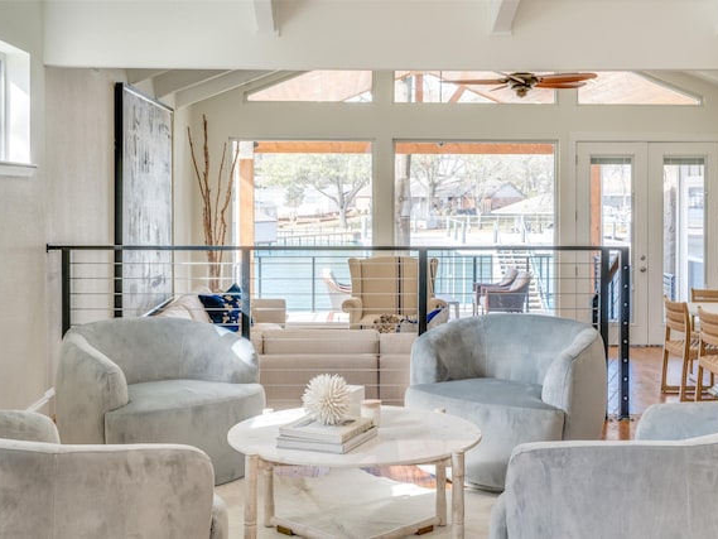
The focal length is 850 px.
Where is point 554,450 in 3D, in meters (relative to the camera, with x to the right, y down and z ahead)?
(0.47, 0.43, 2.04)

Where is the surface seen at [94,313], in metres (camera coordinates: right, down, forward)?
(-1.78, 0.30, 5.74)

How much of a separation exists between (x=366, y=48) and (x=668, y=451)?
3575mm

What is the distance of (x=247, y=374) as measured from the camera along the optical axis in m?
4.04

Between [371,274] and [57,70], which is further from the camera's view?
[371,274]

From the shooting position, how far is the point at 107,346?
405 centimetres

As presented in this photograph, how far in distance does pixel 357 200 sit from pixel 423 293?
401 cm

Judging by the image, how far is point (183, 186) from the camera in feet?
27.0

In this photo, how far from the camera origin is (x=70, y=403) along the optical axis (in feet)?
12.3

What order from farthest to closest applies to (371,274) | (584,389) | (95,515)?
(371,274) → (584,389) → (95,515)

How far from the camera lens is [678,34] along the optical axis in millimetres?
5016

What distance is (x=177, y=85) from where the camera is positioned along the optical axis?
7.05 metres

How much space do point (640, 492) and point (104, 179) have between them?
4.61 metres

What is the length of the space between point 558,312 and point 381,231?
6.50 feet

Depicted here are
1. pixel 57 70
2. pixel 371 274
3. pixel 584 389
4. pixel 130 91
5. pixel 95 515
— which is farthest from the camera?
pixel 371 274

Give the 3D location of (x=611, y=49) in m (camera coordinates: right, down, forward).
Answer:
(1.50, -1.30, 5.03)

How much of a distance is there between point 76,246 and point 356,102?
14.4 feet

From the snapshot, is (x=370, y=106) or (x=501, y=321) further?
(x=370, y=106)

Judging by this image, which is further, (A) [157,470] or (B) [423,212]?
(B) [423,212]

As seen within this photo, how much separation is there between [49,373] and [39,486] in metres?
3.27

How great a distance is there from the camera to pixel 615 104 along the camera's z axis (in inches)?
340

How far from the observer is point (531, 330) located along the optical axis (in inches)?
165

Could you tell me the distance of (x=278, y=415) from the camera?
10.7 feet
